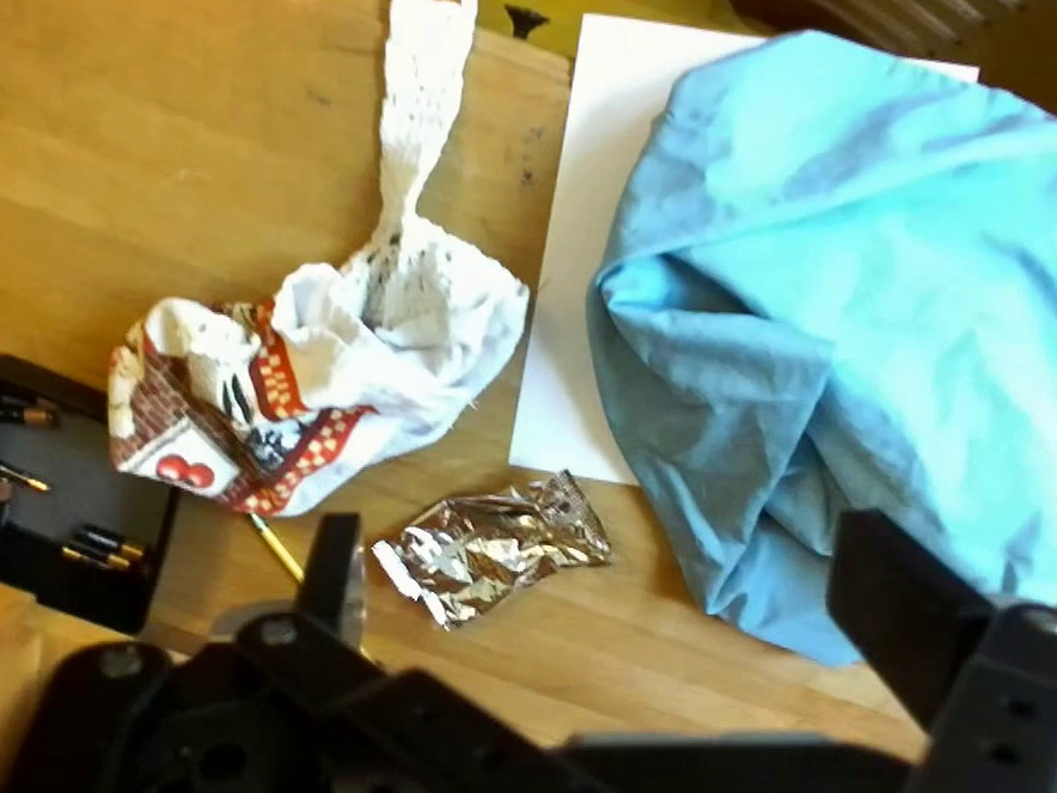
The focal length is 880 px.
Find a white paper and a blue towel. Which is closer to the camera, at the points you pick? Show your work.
White paper: pixel (611, 142), depth ≈ 49.8 cm
Blue towel: pixel (934, 300), depth ≈ 45.0 cm
Compare the depths: 45.0 < 49.8
Closer to the camera: blue towel
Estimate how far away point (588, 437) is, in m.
0.579
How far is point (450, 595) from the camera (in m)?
0.626
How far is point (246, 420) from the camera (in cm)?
51.7
